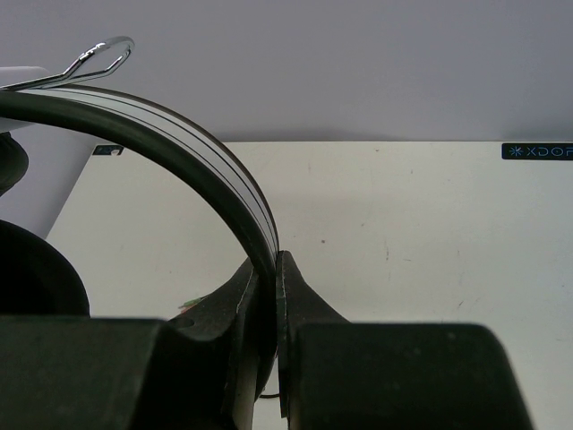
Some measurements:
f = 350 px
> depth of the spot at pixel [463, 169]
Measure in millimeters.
The camera is 598 mm from the spot at pixel [463, 169].
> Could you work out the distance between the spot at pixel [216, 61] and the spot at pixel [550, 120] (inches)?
Roughly 21.6 in.
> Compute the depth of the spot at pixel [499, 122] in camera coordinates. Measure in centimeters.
Close to 56.8 cm.
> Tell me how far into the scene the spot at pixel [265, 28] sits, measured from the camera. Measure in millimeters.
Somewhere near 520 mm.
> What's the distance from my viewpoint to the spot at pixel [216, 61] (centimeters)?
It's about 60.4 cm away.
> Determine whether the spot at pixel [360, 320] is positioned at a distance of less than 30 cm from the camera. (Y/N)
N
